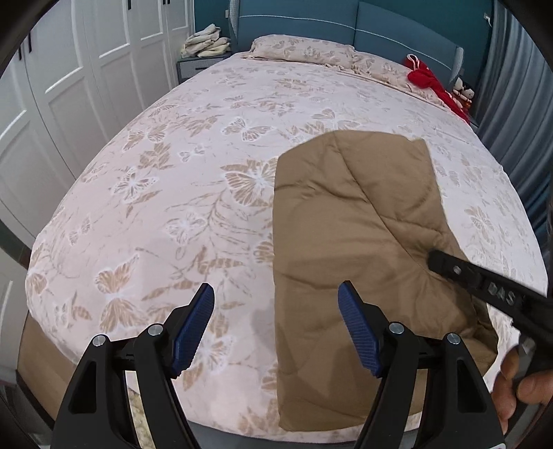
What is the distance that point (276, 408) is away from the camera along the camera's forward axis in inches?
7.71

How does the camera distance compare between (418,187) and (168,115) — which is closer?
(418,187)

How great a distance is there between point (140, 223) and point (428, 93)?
1666 millimetres

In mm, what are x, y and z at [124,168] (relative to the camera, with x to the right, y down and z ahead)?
(-369, -155, 404)

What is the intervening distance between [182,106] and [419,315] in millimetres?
788

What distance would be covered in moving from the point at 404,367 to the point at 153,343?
89 mm

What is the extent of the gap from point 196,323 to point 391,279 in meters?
0.147

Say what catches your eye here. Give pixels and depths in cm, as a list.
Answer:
- bed [194, 173]: 40.3 cm
- tan quilted jacket [363, 235]: 17.6 cm

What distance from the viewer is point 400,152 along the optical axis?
17.0cm

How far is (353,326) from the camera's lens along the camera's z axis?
0.300 feet

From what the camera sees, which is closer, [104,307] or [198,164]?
[104,307]

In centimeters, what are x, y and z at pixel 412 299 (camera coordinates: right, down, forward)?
(10.9, 5.4, 14.3)

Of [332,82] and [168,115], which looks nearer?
[168,115]

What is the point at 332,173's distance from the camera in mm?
200

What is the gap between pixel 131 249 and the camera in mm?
293

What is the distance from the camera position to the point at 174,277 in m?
0.280

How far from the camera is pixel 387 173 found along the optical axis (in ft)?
0.558

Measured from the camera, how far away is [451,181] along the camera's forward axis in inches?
18.58
